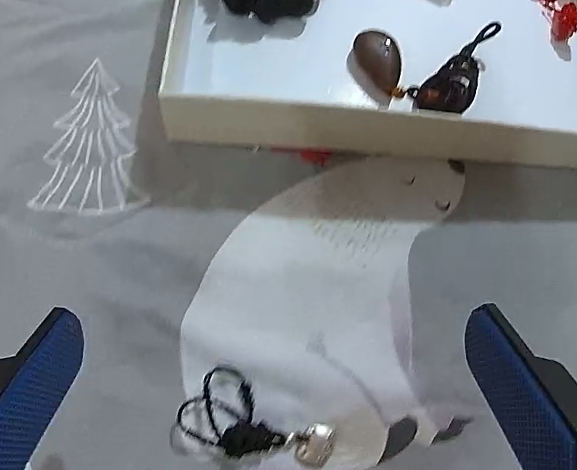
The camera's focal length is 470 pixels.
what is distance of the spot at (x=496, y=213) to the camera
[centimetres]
20 centimetres.
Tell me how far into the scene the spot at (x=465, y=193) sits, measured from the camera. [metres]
0.20 metres.
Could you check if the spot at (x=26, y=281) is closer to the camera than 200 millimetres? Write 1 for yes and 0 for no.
1
